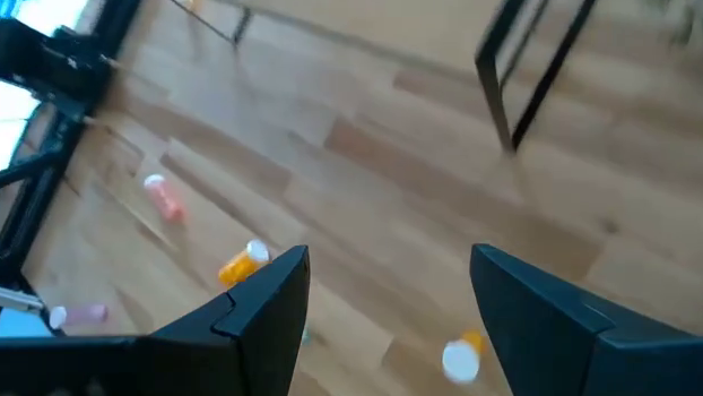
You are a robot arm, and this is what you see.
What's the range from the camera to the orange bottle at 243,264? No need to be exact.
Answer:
approximately 43 centimetres
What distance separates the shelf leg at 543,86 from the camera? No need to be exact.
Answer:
approximately 33 centimetres
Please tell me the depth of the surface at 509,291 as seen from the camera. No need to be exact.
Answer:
approximately 8 centimetres
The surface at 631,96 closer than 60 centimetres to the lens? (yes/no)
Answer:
yes
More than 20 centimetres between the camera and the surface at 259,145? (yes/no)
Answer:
yes
